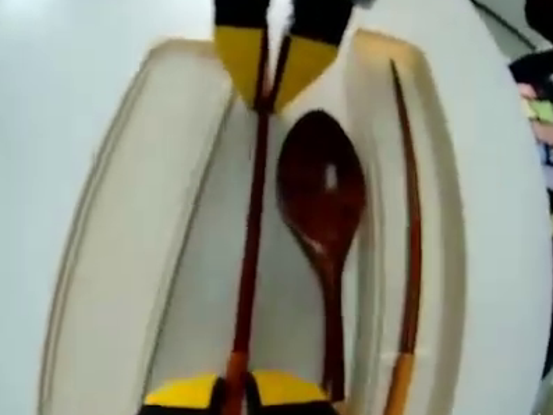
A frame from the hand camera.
In this picture, how far from the camera is the spot at pixel (188, 2)? Roughly is fine.
About 16 centimetres

What's the distance to the spot at pixel (53, 106) from the camera position? Roughly is fine.
About 13 centimetres

Is the spot at pixel (102, 210) in excess of 5 centimetres from the lens?
Yep

Estimate the camera's range to the spot at pixel (153, 109). Roughly is fine.
About 14 centimetres

From the camera, how far is the spot at pixel (226, 243)? Roughly is fine.
About 13 centimetres

what is distance of the spot at pixel (305, 371) to the camera
Roughly is fine.
About 12 centimetres

